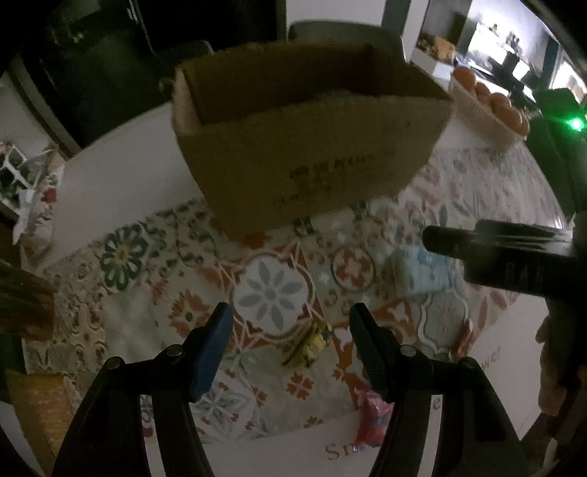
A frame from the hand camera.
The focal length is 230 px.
[INFO] the pink packet at (371, 422) camera range: 6 inches.
[INFO] measured depth of the small yellow packet at (312, 347): 7 inches.
[INFO] the surface at (101, 259) z-depth: 9 inches.
[INFO] the surface at (140, 323)/the surface at (327, 421) farther from lens: The surface at (140, 323).
[INFO] the surface at (310, 200) distance from lens: 8 inches.
[INFO] the surface at (166, 299) depth from viewpoint: 9 inches.
[INFO] the surface at (416, 276) observed depth: 8 inches.
